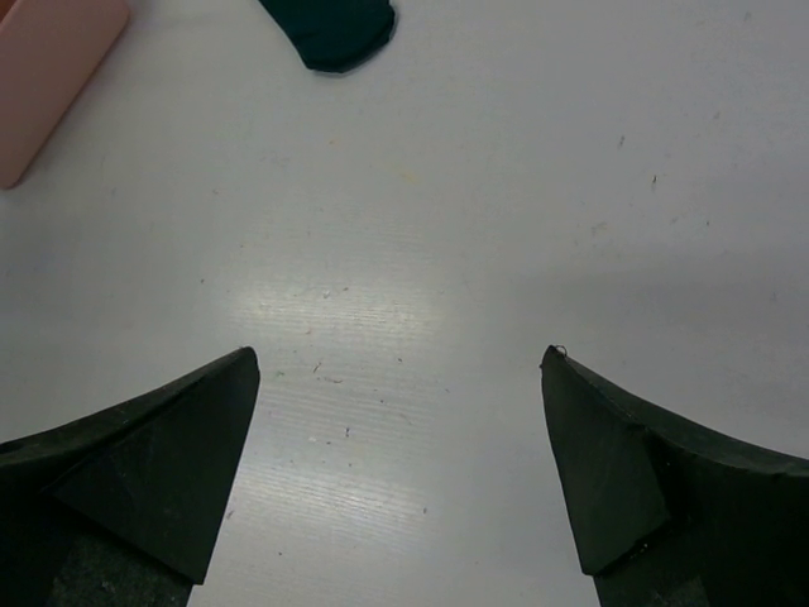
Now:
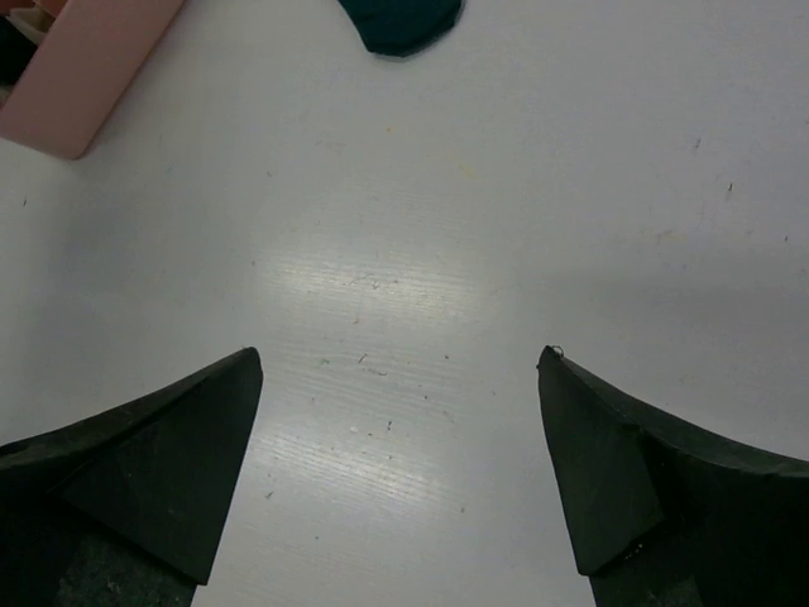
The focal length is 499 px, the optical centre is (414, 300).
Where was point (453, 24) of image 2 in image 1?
[388, 40]
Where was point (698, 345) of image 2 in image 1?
[637, 329]
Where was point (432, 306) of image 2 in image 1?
[383, 311]
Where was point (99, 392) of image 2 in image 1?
[45, 425]
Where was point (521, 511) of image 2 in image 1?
[482, 506]
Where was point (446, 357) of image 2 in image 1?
[400, 359]
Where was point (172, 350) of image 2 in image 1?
[122, 375]
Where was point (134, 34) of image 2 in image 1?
[70, 60]
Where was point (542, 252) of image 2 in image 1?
[486, 251]
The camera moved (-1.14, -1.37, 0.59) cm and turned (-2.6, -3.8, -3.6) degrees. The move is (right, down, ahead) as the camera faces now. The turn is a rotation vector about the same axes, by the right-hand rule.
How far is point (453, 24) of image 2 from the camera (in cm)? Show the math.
Same point in image 1: (388, 40)
Lens distortion: small
Without the rotation = (388, 40) rotated by (2.6, 3.8, 3.6) degrees = (438, 10)
Parallax in x = 438 - 453 = -15 px
Pixels from centre = 438 - 414 = 24 px
Depth = (focal length * move right - pixels from centre * move ahead) / parallax = (499 * (-1.14) - 24 * 0.59) / (-15) = (-568.86 - 14.16) / (-15) = -583.02 / (-15) = 38.9 cm
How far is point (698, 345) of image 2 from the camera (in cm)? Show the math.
Same point in image 1: (637, 329)
Lens distortion: small
Without the rotation = (637, 329) rotated by (2.6, 3.8, 3.6) degrees = (676, 322)
Parallax in y = 322 - 345 = -23 px
Pixels from centre = 322 - 300 = 22 px
Depth = (focal length * move down - pixels from centre * move ahead) / parallax = (499 * (-1.37) - 22 * 0.59) / (-23) = (-683.63 - 12.98) / (-23) = -696.61 / (-23) = 30.3 cm
